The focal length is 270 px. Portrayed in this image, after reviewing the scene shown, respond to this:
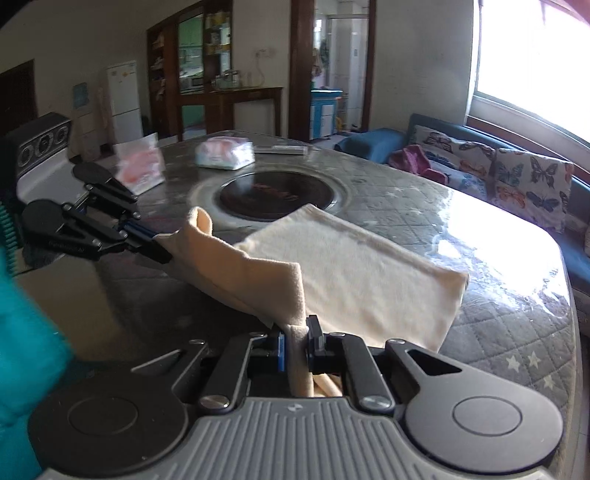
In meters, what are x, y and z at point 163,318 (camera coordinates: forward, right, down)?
(0.273, -0.145, 0.067)

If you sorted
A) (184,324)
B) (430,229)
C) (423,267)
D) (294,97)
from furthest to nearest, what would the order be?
(294,97), (430,229), (423,267), (184,324)

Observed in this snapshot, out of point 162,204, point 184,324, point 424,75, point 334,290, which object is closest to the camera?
point 184,324

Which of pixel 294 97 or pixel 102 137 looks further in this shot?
pixel 102 137

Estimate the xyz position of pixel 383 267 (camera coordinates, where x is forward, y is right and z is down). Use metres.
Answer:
(0.344, 0.114, 0.013)

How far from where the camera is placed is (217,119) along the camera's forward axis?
2146 mm

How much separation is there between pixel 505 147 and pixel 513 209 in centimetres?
46.4

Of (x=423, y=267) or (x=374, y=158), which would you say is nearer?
(x=423, y=267)

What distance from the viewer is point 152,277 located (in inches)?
12.79

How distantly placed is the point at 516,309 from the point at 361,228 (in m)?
0.27

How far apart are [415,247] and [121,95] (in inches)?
177.67

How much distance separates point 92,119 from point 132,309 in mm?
4679

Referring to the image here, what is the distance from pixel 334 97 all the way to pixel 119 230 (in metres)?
3.65

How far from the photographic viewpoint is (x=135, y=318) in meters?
0.27

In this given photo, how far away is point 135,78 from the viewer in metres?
3.02

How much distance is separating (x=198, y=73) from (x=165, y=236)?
520.9 cm

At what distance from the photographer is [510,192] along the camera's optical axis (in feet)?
4.33

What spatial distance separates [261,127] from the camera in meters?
2.65

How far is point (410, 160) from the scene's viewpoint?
1436mm

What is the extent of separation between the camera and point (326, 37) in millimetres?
3032

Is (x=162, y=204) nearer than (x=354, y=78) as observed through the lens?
Yes

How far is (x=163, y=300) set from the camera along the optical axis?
29.4cm

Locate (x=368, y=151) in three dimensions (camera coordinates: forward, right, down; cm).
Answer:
(135.2, 38.9, -56.3)
